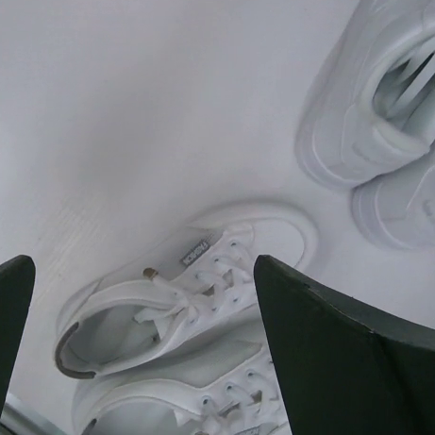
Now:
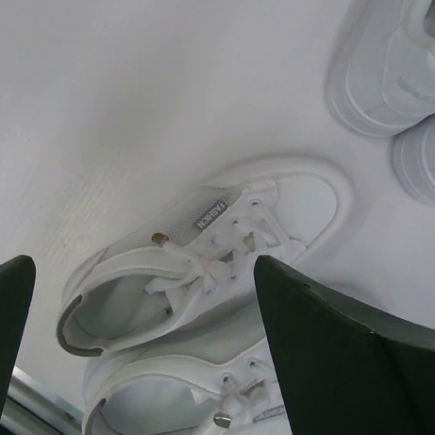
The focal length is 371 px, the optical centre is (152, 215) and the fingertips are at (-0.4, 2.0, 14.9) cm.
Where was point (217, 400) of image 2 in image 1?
[198, 420]
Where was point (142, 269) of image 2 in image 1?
[133, 300]
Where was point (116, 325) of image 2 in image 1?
[107, 350]
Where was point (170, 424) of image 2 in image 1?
out of view
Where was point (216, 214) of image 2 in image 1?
[200, 252]
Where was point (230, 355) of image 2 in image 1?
[210, 379]
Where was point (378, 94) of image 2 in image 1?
[338, 155]
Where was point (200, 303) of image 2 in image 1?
[185, 332]
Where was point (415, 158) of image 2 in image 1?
[370, 208]
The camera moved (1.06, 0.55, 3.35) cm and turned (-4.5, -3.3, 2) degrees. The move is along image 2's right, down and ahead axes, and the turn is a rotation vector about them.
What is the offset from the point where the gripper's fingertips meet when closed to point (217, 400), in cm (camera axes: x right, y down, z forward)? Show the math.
Match in image 1: (198, 420)
Lens distortion: small, but the shift is too small to rely on once the turn is undone
Depth by eye ~ 23.0 cm
Right of the camera = (x - centre x) * depth / focal length = (217 - 152) * 23.0 / 371 = 4.0 cm
Down from the camera = (y - centre y) * depth / focal length = (400 - 215) * 23.0 / 371 = 11.5 cm
From the fingertips = (right, down, depth) - fingertips = (4.0, 11.5, 23.0) - (-0.4, 2.0, 14.9) = (4.4, 9.5, 8.1) cm
Would closing now pinch that exact spot? no
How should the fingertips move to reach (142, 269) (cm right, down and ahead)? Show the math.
Match in image 1: (133, 300)
Lens distortion: small
Corrected for the turn = (133, 300) rotated by (4.5, 3.3, -2) degrees = (157, 270)
Shift in x = 157 - 142 = 15 px
Pixels from centre = 157 - 152 = 5 px
Depth = (focal length * move right - pixels from centre * move ahead) / shift = (371 * 1.06 - 5 * 3.35) / 15 = (393.26 - 16.75) / 15 = 376.51 / 15 = 25.1 cm
Right of the camera = (x - centre x) * depth / focal length = (142 - 152) * 25.1 / 371 = -0.7 cm
Down from the camera = (y - centre y) * depth / focal length = (269 - 215) * 25.1 / 371 = 3.7 cm
From the fingertips = (right, down, depth) - fingertips = (-0.7, 3.7, 25.1) - (-0.4, 2.0, 14.9) = (-0.3, 1.7, 10.2) cm
Would closing now pinch that exact spot? no
